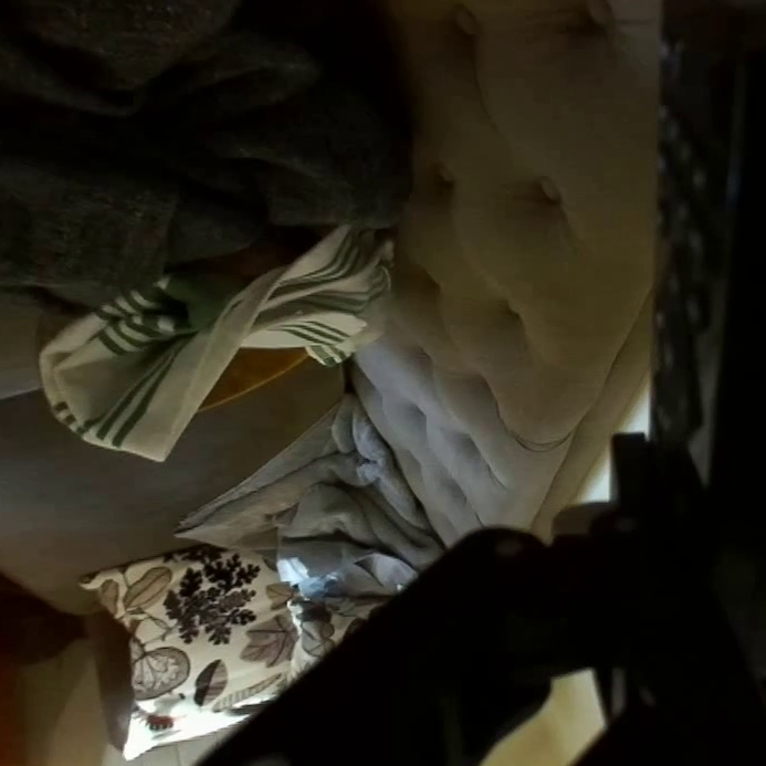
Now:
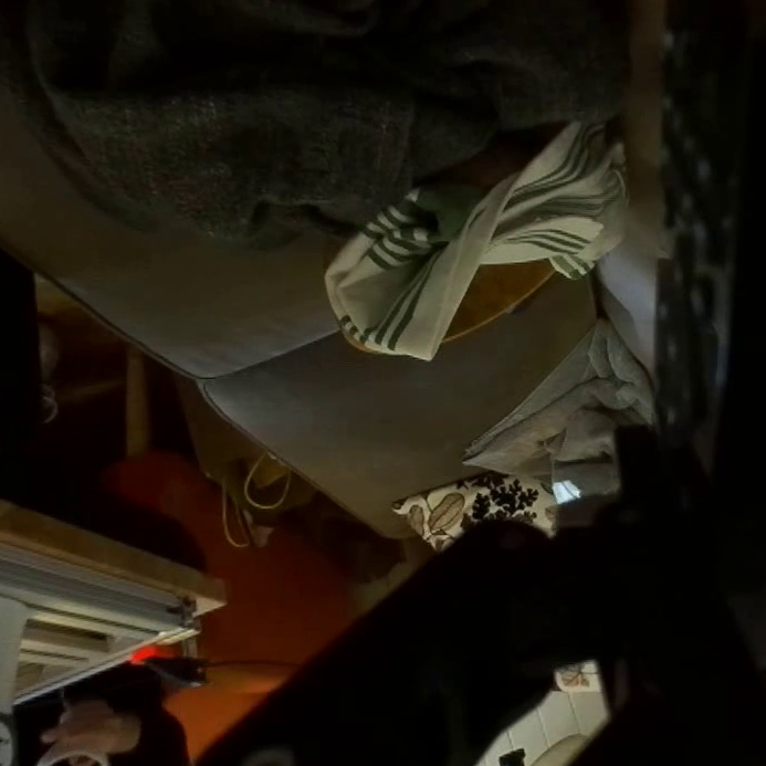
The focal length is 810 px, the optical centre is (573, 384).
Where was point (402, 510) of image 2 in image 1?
[92, 584]
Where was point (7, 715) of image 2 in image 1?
out of view
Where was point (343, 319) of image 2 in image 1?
[57, 406]
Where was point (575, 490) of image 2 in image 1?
[302, 568]
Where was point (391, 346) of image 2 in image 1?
[117, 442]
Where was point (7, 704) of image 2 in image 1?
out of view
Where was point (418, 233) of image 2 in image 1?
[163, 321]
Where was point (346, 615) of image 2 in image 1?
[0, 706]
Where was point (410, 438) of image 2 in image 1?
[113, 507]
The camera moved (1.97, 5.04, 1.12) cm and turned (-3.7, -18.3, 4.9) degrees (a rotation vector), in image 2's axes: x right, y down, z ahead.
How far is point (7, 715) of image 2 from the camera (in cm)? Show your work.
Same point in image 1: out of view, so can't triangulate
Depth ≈ 60.8 cm
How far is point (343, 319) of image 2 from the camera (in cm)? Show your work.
Same point in image 1: (57, 406)
Lens distortion: small
Corrected for the turn = (57, 406) rotated by (3.7, 18.3, -4.9) degrees = (369, 382)
Parallax in y = 382 - 319 = 63 px
Pixels from centre = 382 - 384 = -2 px
Depth = (focal length × move down - pixels from centre × move ahead) / parallax = (810 × 5.04 - (-2) × 1.12) / 63 = (4082.4 - (-2.24)) / 63 = 4084.64 / 63 = 64.8 cm
